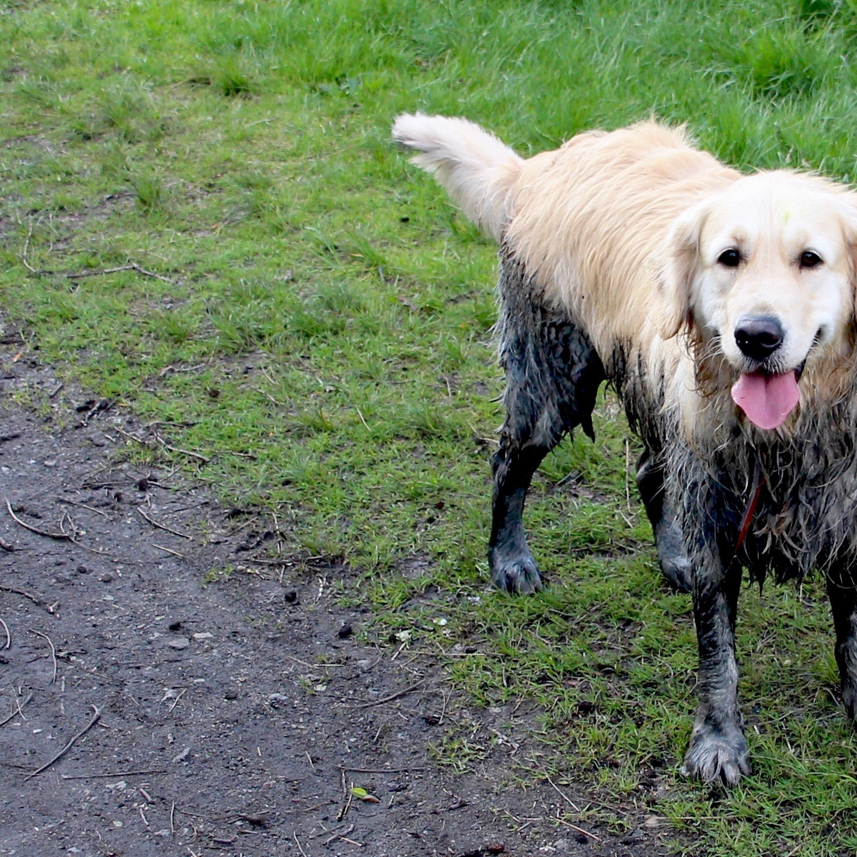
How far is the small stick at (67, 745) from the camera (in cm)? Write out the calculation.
Endpoints: (95, 706), (30, 778)
Physical span ≈ 29.1 cm
Span in pixels = √((95 - 30)² + (778 - 706)²) = 97 px
Focal length ≈ 1220 px
Depth = focal length × physical span / span in pixels = 1220 × 29.1 / 97 = 366.0 cm
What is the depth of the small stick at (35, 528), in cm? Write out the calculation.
Endpoints: (6, 503), (73, 541)
Physical span ≈ 28.8 cm
Span in pixels = √((73 - 6)² + (541 - 503)²) = 77 px
Depth = focal length × physical span / span in pixels = 1220 × 28.8 / 77 = 456.3 cm
